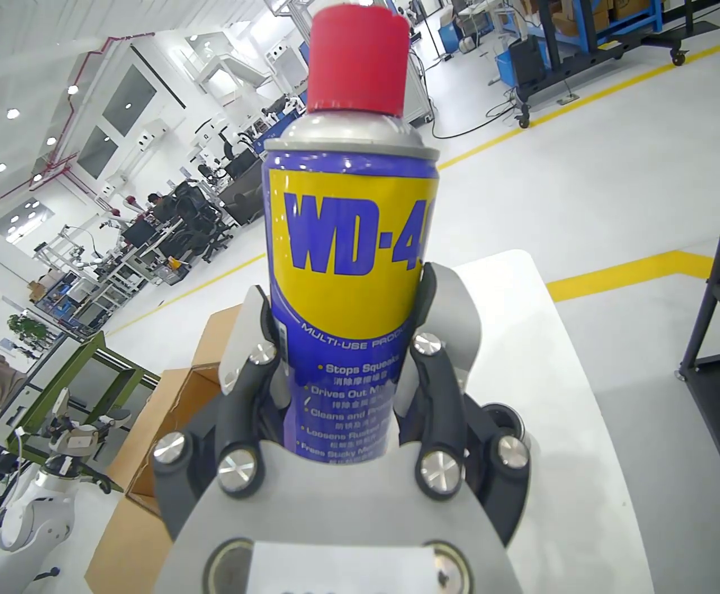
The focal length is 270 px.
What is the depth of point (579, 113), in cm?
167.8
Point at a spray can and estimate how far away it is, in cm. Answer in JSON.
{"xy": [349, 178], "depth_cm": 7.1}
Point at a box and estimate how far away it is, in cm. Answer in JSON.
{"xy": [133, 547], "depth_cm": 31.7}
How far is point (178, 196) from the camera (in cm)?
388.4
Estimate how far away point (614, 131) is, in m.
1.39
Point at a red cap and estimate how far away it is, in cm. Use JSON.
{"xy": [358, 46], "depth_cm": 7.1}
